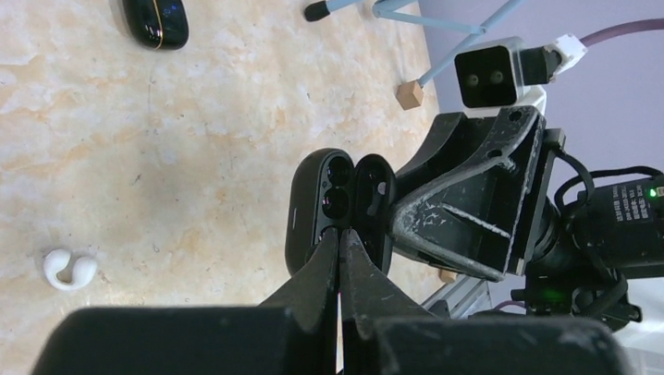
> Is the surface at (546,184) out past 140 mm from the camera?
yes
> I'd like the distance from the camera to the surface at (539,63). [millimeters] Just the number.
255
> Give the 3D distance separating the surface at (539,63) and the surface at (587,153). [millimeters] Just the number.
501
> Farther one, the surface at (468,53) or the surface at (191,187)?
surface at (191,187)
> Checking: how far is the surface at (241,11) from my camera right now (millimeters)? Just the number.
393
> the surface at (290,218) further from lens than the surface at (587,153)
no
